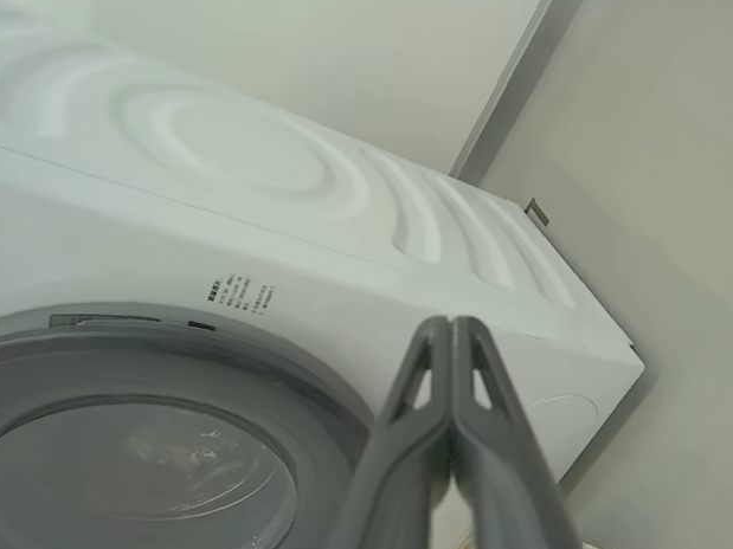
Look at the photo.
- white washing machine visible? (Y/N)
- Y
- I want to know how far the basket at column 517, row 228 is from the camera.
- I don't see any basket in this image.
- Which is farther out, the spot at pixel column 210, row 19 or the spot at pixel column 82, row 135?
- It would be the spot at pixel column 210, row 19.
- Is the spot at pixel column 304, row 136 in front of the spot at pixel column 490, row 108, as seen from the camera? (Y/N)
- Y
